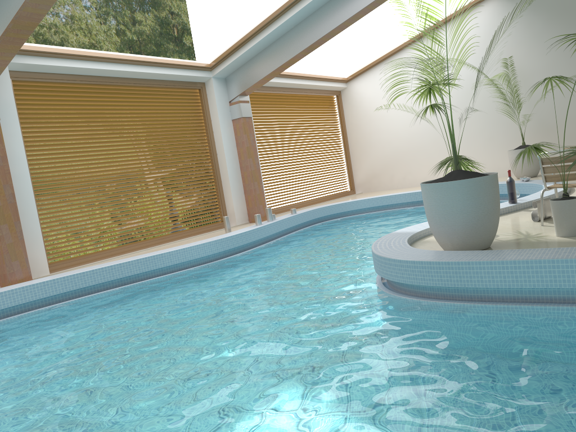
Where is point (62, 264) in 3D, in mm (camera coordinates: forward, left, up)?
(7603, 3434, -733)

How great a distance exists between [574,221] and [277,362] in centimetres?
289

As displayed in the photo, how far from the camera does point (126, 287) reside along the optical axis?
673 cm

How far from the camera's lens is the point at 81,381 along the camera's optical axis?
3421 mm

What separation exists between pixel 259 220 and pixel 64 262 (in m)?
3.23

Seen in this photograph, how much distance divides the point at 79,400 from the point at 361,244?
4.75 meters

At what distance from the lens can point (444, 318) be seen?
352cm

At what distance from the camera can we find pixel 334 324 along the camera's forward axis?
3.79m

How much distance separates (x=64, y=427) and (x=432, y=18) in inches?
152

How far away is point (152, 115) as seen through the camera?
9.45 metres

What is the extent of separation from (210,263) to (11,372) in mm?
3942

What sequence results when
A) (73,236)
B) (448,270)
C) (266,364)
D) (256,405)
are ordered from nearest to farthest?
1. (256,405)
2. (266,364)
3. (448,270)
4. (73,236)

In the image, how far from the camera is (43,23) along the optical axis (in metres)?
16.5

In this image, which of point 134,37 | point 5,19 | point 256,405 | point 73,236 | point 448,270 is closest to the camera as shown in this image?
point 256,405

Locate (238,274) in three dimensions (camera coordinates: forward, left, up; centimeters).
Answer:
(638, 63, -75)

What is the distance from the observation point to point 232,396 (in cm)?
280

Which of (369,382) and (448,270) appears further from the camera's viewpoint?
(448,270)

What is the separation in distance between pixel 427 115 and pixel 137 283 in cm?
903

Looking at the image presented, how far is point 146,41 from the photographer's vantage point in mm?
19787

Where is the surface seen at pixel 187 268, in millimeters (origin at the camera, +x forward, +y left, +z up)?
(7496, 1517, -782)

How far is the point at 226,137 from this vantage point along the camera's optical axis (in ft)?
33.6

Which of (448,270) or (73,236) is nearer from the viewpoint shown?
(448,270)

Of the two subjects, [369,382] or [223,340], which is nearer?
[369,382]
